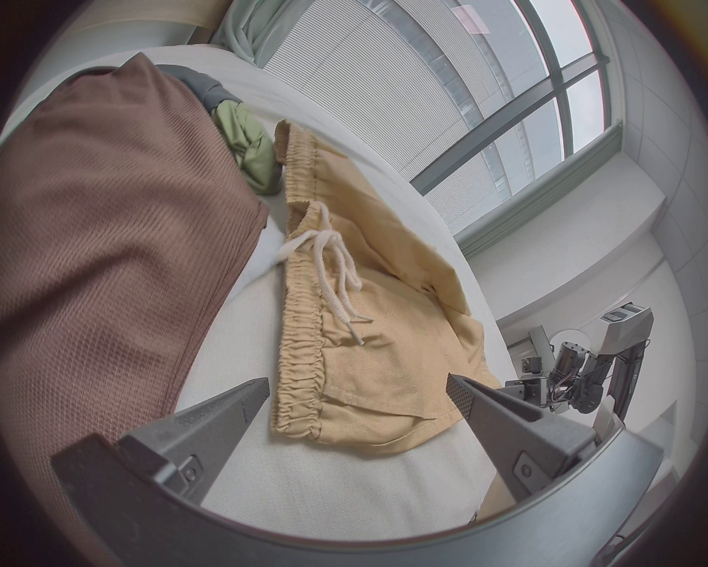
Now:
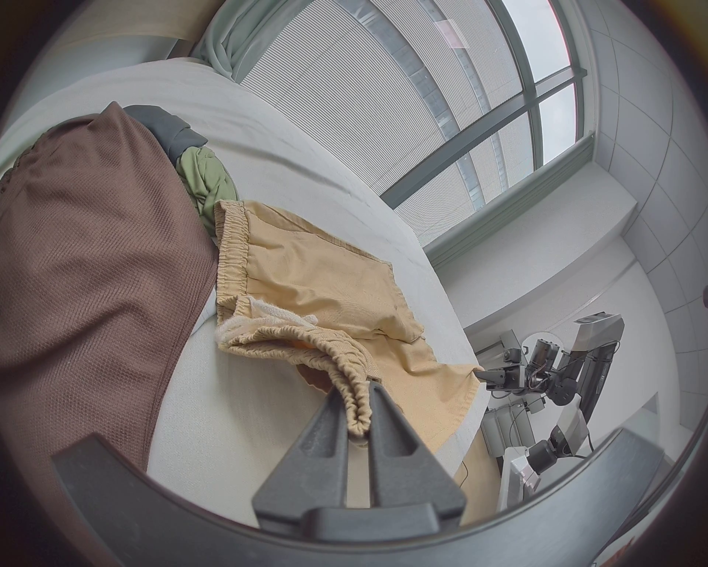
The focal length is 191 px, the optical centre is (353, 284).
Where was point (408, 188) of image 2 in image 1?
[434, 177]
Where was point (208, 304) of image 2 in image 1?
[252, 260]
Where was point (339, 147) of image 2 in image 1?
[363, 136]
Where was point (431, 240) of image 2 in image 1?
[458, 231]
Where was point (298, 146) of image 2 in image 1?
[327, 129]
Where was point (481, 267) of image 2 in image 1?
[509, 260]
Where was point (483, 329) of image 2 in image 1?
[512, 324]
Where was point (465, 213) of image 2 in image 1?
[491, 204]
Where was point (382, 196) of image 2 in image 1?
[410, 182]
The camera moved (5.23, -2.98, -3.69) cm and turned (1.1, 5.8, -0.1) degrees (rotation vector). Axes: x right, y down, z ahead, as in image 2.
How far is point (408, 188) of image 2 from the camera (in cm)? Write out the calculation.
Match in image 1: (434, 177)
Lens distortion: too large to triangulate
Depth ≈ 135.9 cm
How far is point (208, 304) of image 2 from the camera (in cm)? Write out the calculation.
Match in image 1: (252, 260)
Lens distortion: too large to triangulate
Depth ≈ 14.5 cm
